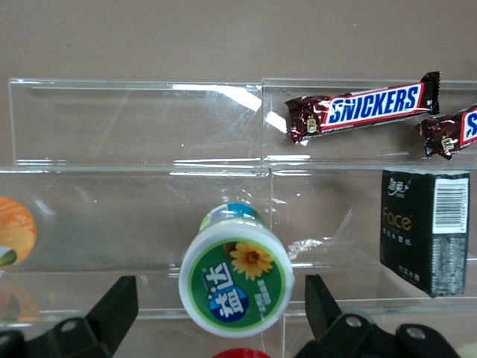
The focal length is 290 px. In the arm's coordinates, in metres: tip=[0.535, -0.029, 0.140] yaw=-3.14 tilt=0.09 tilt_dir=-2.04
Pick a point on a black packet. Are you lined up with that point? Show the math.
Black packet: pixel (425, 203)
Where the gripper would land: (223, 278)
Error right in the image ≈ 0.119 m
Error up in the image ≈ 0.036 m
Image right, in the arm's axes = (cos(yaw), sin(yaw)) = (cos(-3.14), sin(-3.14)) = (-1.000, -0.002)
Image up, in the arm's axes = (-sin(yaw), cos(yaw)) = (0.002, -1.000)
Move = error right × image right + error up × image up = 0.119 × (-1.000, -0.002) + 0.036 × (0.002, -1.000) = (-0.119, -0.036) m
Target = tip + move = (0.535, -0.029) + (-0.119, -0.036) = (0.416, -0.065) m
Distance to move = √((-0.119)² + (-0.036)²) = 0.124 m
Lined up (within 0.02 m)? 0.124 ≥ 0.02, so no
